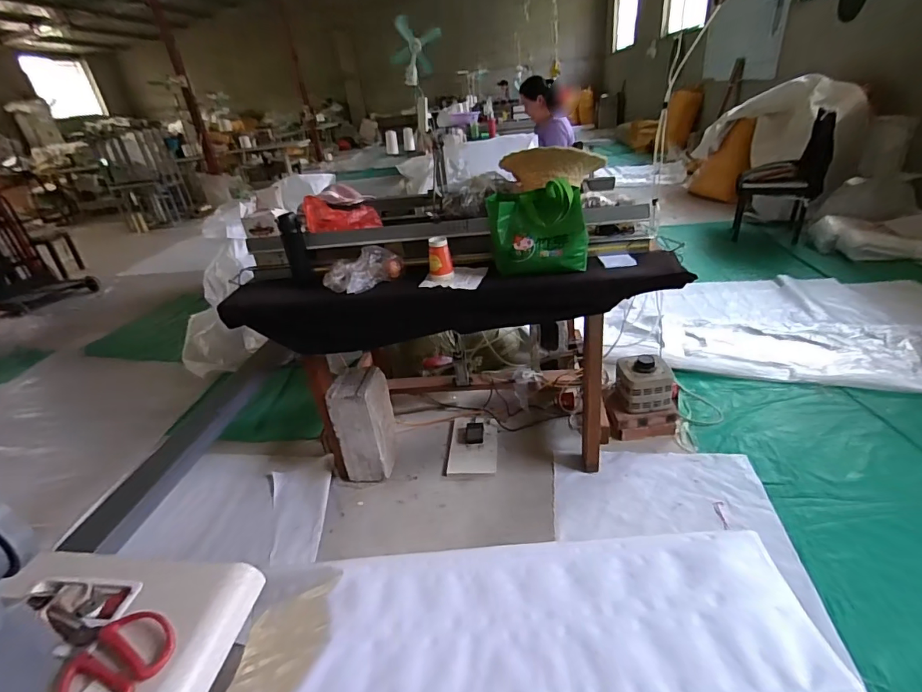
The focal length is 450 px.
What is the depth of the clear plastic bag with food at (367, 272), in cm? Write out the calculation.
Edges: (325, 286), (397, 255)
True size ≈ 22.6 cm
Size in the image = √((397 - 325)² + (286 - 255)²) = 78 px
Distance = focal length × true size / size in the image = 450 × 22.6 / 78 = 130.4 cm
